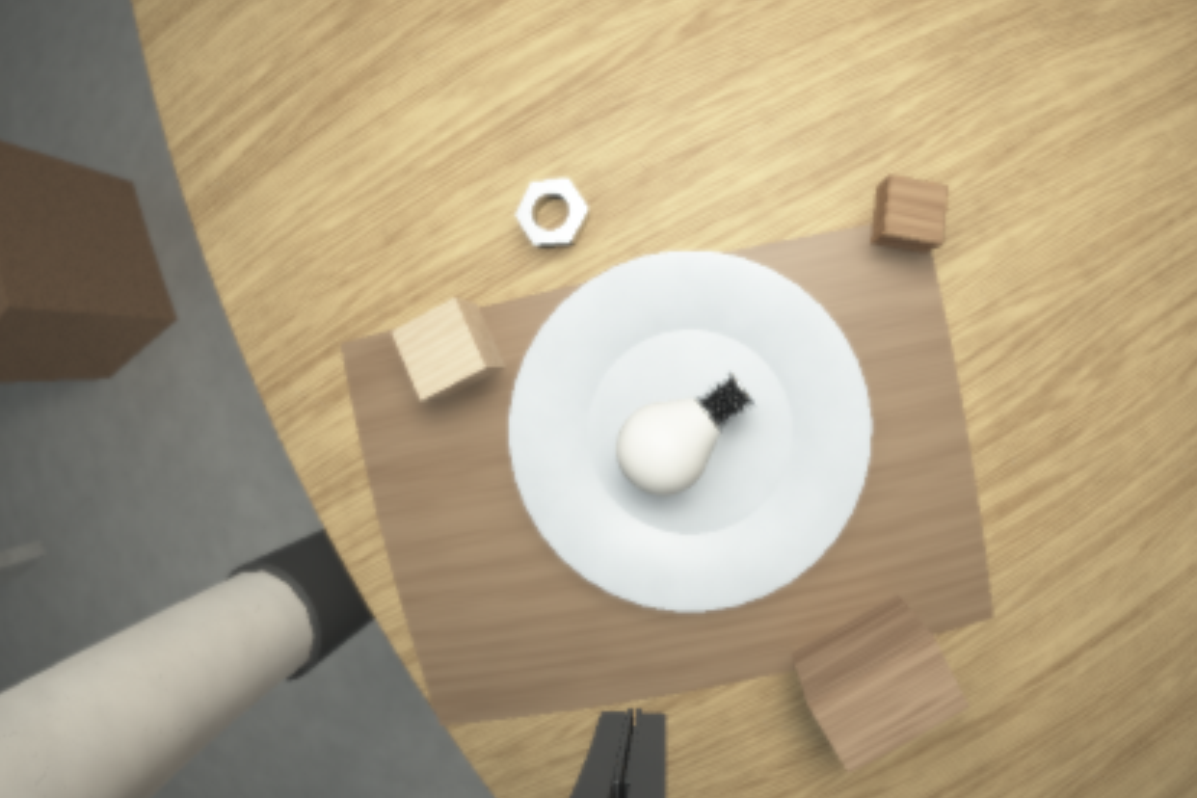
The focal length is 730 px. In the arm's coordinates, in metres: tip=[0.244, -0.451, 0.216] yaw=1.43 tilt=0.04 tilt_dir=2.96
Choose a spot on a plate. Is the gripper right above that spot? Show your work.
Plate: pixel (758, 464)
Spot straight below the gripper: (678, 479)
Error right in the picture ~ 0.049 m
Error up in the picture ~ 0.003 m
Picture right, in the arm's axes = (cos(yaw), sin(yaw)) = (cos(1.43), sin(1.43)) = (0.140, 0.990)
Picture up, in the arm's axes = (-sin(yaw), cos(yaw)) = (-0.990, 0.140)
Move = error right * picture right + error up * picture up = 0.049 * (0.140, 0.990) + 0.003 * (-0.990, 0.140) = (0.004, 0.049) m
New position = tip + move = (0.244, -0.451) + (0.004, 0.049) = (0.248, -0.402) m
Distance to move = sqrt(0.004**2 + 0.049**2) = 0.049 m
Lined up (within 0.02 m)? 0.049 >= 0.02, so no
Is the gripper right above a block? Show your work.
Block: pixel (877, 683)
Spot straight below the gripper: (678, 479)
Error right in the picture ~ 0.113 m
Error up in the picture ~ -0.111 m
Picture right, in the arm's axes = (cos(yaw), sin(yaw)) = (cos(1.43), sin(1.43)) = (0.140, 0.990)
Picture up, in the arm's axes = (-sin(yaw), cos(yaw)) = (-0.990, 0.140)
Move = error right * picture right + error up * picture up = 0.113 * (0.140, 0.990) + (-0.111) * (-0.990, 0.140) = (0.126, 0.096) m
New position = tip + move = (0.244, -0.451) + (0.126, 0.096) = (0.370, -0.355) m
Distance to move = sqrt(0.126**2 + 0.096**2) = 0.158 m
Lined up (within 0.02 m)? 0.158 >= 0.02, so no
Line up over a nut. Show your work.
Nut: pixel (542, 200)
Spot straight below the gripper: (678, 479)
Error right in the picture ~ -0.089 m
Error up in the picture ~ 0.163 m
Picture right, in the arm's axes = (cos(yaw), sin(yaw)) = (cos(1.43), sin(1.43)) = (0.140, 0.990)
Picture up, in the arm's axes = (-sin(yaw), cos(yaw)) = (-0.990, 0.140)
Move = error right * picture right + error up * picture up = -0.089 * (0.140, 0.990) + 0.163 * (-0.990, 0.140) = (-0.174, -0.065) m
New position = tip + move = (0.244, -0.451) + (-0.174, -0.065) = (0.070, -0.516) m
Distance to move = sqrt((-0.174)**2 + (-0.065)**2) = 0.186 m
Lined up already (within 0.02 m)? 0.186 >= 0.02, so no
